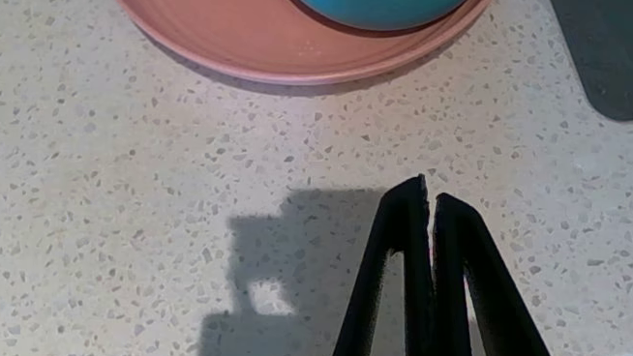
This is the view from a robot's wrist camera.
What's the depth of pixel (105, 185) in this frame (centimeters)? 28
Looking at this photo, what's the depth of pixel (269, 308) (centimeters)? 26
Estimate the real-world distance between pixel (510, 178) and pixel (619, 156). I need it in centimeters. 5
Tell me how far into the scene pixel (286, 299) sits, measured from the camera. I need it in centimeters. 26
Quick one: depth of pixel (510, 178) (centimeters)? 27
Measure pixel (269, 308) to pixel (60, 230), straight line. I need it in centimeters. 10
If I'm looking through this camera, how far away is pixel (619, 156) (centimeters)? 27
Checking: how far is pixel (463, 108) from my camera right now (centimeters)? 28
